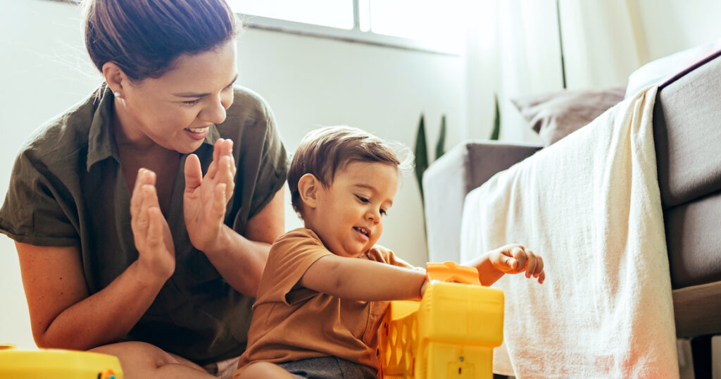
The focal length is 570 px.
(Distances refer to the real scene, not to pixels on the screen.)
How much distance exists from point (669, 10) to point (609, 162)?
1.41 m

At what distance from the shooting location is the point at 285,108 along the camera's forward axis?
2.13 meters

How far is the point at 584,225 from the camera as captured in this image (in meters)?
1.02

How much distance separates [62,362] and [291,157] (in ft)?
1.91

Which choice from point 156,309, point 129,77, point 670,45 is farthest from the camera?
point 670,45

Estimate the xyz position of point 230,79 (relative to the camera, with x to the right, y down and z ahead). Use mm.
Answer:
(-188, -158, 828)

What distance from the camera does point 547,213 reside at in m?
1.14

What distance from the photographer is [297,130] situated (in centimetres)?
214

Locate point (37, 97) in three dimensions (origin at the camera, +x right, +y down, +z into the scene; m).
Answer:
(-1.02, -0.29, 1.80)

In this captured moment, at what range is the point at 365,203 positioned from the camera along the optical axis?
2.80ft

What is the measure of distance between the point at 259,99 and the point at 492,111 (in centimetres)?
149

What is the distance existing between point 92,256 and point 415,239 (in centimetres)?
149

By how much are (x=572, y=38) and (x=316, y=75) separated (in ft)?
3.37

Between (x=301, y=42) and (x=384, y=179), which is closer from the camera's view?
(x=384, y=179)

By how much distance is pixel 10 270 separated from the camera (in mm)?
1704

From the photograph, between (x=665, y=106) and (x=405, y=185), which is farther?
(x=405, y=185)

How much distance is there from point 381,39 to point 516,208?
1280 millimetres

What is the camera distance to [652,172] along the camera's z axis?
3.01ft

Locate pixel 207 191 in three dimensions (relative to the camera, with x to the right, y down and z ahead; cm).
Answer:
(-21, 0, 80)

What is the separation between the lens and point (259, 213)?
1.02 m

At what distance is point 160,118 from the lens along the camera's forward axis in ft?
2.66

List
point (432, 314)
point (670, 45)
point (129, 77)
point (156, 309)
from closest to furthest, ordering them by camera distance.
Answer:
1. point (432, 314)
2. point (129, 77)
3. point (156, 309)
4. point (670, 45)
